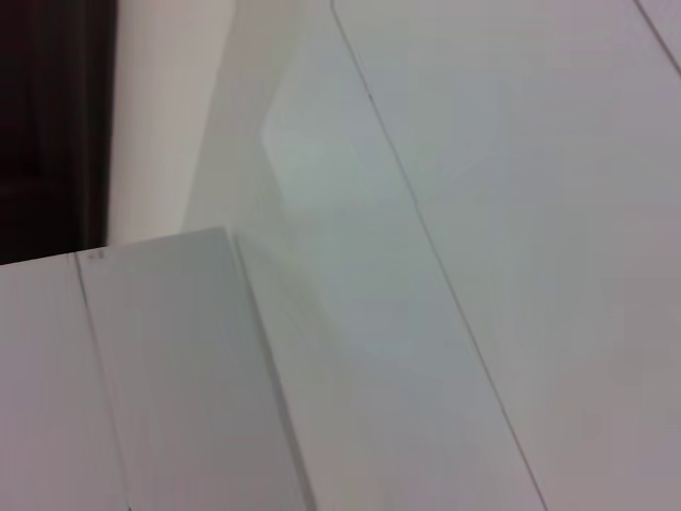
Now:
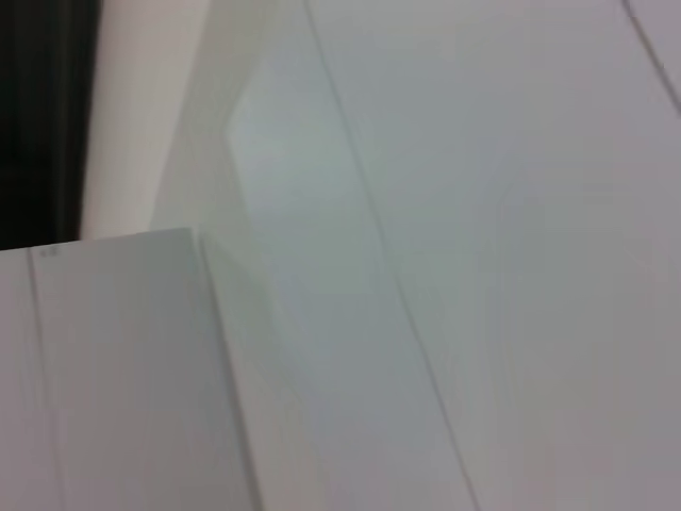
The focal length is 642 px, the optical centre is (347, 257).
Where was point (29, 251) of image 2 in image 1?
[76, 256]
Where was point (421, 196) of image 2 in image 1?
[457, 182]
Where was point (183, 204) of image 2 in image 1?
[216, 205]
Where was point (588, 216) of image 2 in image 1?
[612, 191]
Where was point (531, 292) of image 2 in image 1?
[563, 261]
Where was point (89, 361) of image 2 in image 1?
[138, 356]
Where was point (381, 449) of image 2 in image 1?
[426, 416]
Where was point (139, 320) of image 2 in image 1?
[182, 316]
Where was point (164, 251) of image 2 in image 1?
[201, 250]
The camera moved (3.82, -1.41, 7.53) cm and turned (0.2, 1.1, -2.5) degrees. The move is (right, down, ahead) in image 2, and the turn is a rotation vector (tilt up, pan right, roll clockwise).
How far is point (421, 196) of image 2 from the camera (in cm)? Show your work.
Same point in image 1: (457, 182)
Lens distortion: small
Without the rotation = (457, 182) rotated by (-0.2, -1.1, 2.5) degrees = (447, 189)
Shift in x = 447 − 421 = 26 px
Pixels from centre = 447 − 347 = 100 px
Depth = (focal length × move right − pixels from centre × move ahead) ÷ shift = (642 × 3.82 − 100 × 7.53) ÷ 26 = (2452.44 − 753) ÷ 26 = 1699.44 ÷ 26 = 65.4 cm
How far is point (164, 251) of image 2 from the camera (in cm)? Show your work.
Same point in image 1: (201, 250)
Lens distortion: small
Without the rotation = (201, 250) rotated by (-0.2, -1.1, 2.5) degrees = (188, 246)
Shift in x = 188 − 164 = 24 px
Pixels from centre = 188 − 347 = -159 px
Depth = (focal length × move right − pixels from centre × move ahead) ÷ shift = (642 × 3.82 − (-159) × 7.53) ÷ 24 = (2452.44 − (-1197.27)) ÷ 24 = 3649.71 ÷ 24 = 152.1 cm
